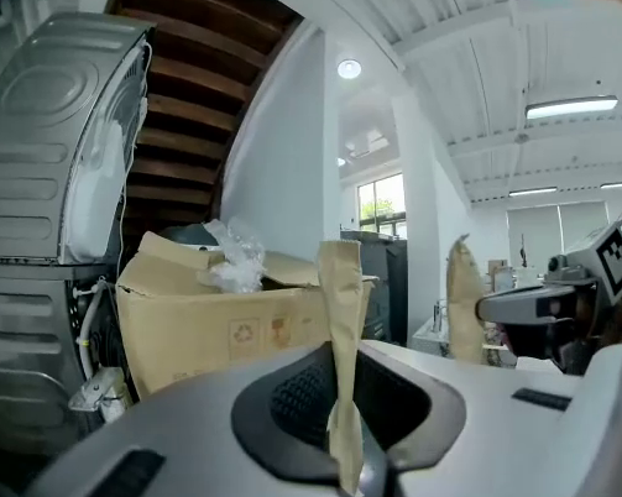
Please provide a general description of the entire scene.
The photo shows an indoor space with white walls and ceiling lights, viewed through a wide-angle lens. An open cardboard box containing clear plastic wrapping stands near the centre left, with grey metal appliance-like panels at the left edge and a wooden slatted structure above. Grey and black equipment parts and upright tan strips occupy the foreground.

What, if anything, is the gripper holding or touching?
The gripper does not appear to be holding or touching any object.

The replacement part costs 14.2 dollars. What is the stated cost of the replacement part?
14.2 dollars

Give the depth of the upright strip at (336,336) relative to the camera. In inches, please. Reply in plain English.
Roughly 3.6 inches.

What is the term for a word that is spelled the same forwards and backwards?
Such a word is called a palindrome.

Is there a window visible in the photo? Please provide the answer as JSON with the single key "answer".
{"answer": "yes"}

